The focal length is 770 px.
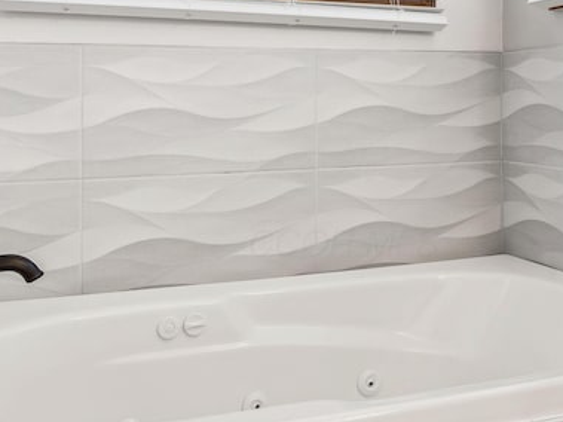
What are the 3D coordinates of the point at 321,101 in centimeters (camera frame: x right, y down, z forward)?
(12, -32, 223)

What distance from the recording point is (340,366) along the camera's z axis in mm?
2051

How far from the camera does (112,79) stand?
206 cm

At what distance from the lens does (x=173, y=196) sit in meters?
2.12

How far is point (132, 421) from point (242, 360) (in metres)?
0.31

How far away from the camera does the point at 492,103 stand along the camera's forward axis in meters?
2.43

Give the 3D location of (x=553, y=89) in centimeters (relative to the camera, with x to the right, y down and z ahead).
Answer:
(79, -35, 219)

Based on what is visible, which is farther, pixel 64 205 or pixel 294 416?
pixel 64 205

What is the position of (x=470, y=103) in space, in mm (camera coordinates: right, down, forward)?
(596, -341, 2394)

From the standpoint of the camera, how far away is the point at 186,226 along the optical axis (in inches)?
84.3

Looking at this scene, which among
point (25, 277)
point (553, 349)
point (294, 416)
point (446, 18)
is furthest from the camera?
point (446, 18)

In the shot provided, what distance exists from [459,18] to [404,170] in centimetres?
51

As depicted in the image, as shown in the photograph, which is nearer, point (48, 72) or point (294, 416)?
point (294, 416)

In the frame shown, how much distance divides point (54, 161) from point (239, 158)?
0.49 meters

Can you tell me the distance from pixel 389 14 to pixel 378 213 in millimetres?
585

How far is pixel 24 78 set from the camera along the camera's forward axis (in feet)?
6.56

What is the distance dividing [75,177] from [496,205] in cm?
130

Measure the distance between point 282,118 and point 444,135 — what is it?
1.75ft

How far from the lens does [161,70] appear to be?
6.85 ft

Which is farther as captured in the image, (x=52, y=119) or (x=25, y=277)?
(x=52, y=119)

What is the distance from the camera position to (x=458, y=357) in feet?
6.78

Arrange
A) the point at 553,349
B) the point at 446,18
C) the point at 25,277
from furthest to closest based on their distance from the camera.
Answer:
the point at 446,18, the point at 553,349, the point at 25,277

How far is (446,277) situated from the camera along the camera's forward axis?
219 centimetres
